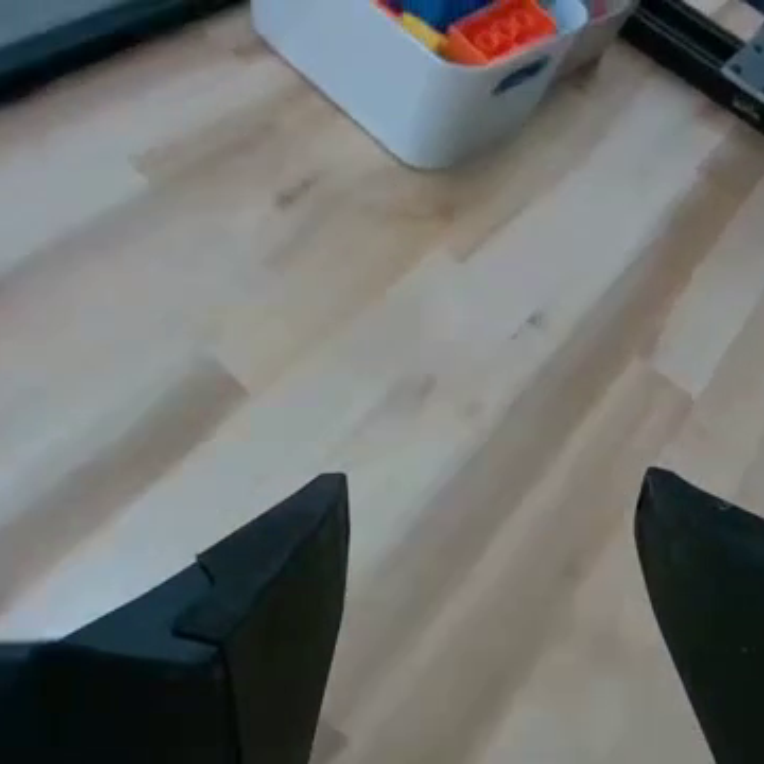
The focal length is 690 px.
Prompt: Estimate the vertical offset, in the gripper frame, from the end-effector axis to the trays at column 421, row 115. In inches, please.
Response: up 2.7 in

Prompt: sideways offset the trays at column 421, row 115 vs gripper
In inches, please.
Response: left 0.6 in

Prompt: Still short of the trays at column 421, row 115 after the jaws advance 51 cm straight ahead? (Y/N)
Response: N

